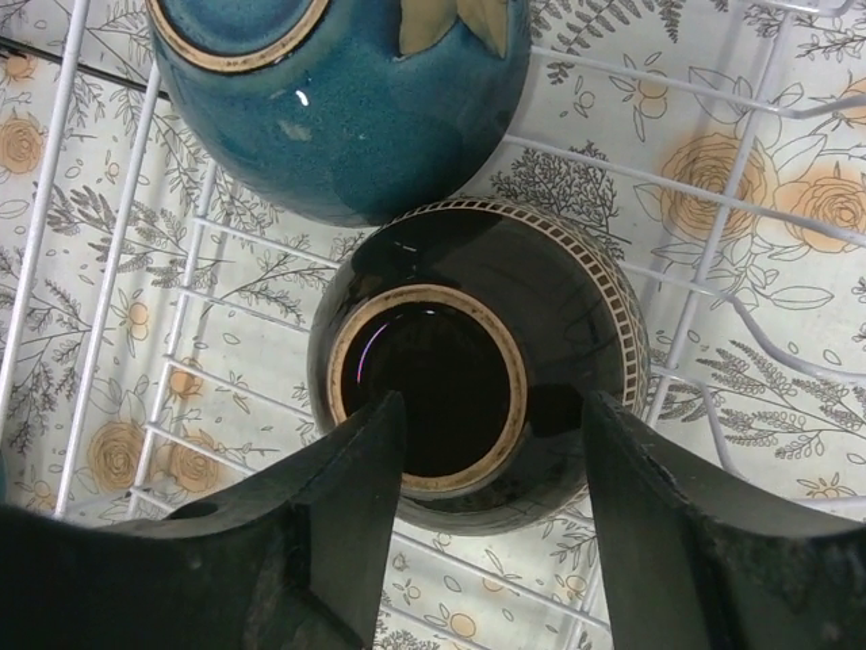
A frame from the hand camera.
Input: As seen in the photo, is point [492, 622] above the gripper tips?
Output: No.
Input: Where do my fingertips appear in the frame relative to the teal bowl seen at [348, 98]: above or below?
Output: Below.
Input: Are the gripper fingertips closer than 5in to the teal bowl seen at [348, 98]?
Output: Yes.
